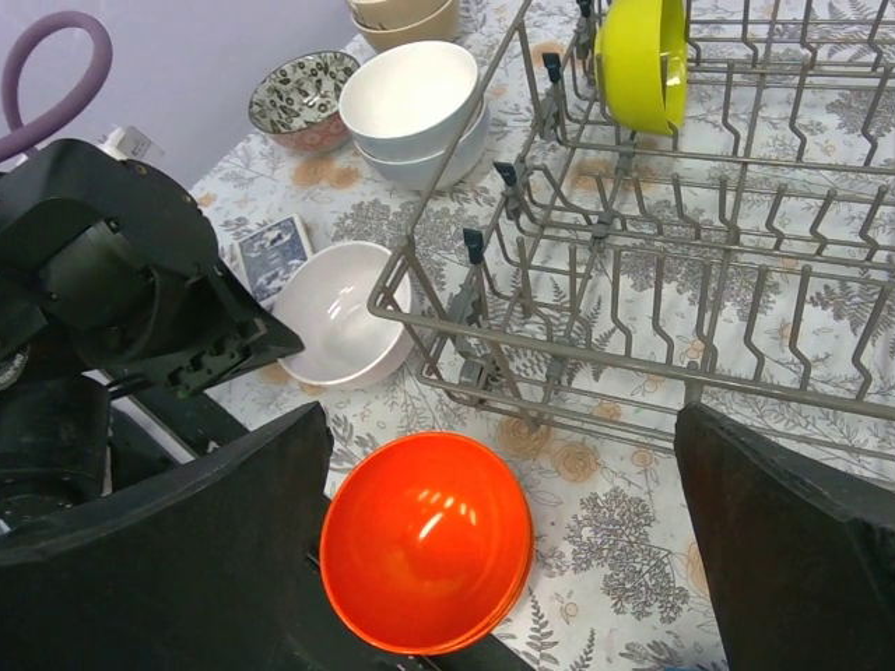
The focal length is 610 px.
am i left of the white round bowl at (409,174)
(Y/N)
N
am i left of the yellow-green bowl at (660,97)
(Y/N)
Y
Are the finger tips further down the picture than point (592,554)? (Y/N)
N
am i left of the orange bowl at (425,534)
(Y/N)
N
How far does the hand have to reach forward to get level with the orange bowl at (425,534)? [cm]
5.4
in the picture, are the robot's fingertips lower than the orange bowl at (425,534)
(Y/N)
N
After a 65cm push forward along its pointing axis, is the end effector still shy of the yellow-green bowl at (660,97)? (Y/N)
N
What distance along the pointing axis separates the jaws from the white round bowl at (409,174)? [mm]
343
